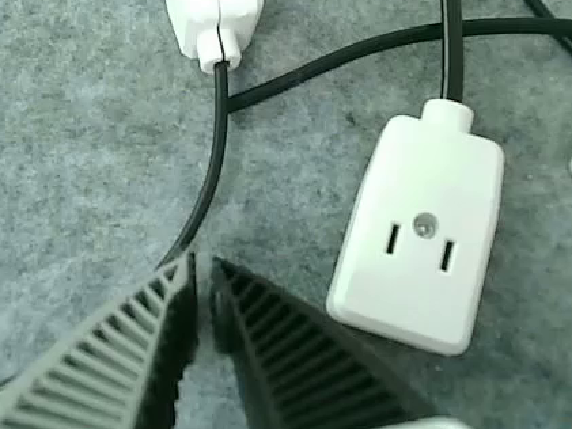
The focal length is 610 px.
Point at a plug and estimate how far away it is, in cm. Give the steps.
Position in the image: (409, 273)
Edge pixels: (393, 339), (457, 103)
Size in the image = sqrt((457 - 393)**2 + (339 - 103)**2) = 245 px
True size ~ 5.6 cm
Distance from the camera = focal length * true size / size in the image = 610 * 5.6 / 245 = 13.9 cm
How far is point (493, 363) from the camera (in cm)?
14.7
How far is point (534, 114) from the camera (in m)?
0.164
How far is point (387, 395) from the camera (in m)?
0.087
